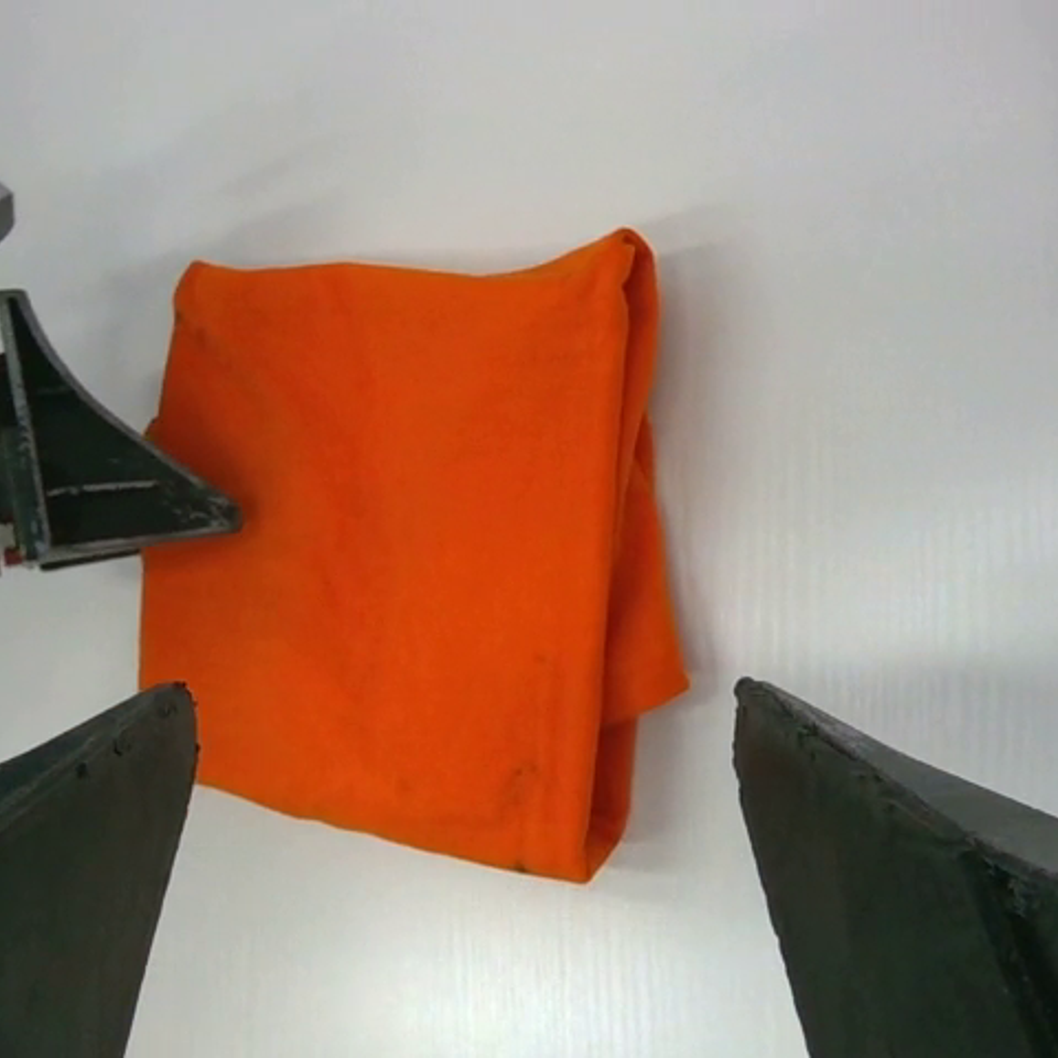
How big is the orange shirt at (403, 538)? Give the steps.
True span ≈ 23.0 cm
Endpoints: (383, 265), (426, 850)
Apparent span = √((426 - 383)² + (850 - 265)²) = 587 px
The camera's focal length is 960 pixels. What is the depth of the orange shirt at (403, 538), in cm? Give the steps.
Distance from the camera = focal length · true span / apparent span = 960 · 23.0 / 587 = 37.6 cm
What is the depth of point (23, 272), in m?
0.550
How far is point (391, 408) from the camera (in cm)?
38.7
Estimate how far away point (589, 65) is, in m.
0.374
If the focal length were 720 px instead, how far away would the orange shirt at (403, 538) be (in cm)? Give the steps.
Distance from the camera = focal length · true span / apparent span = 720 · 23.0 / 587 = 28.2 cm
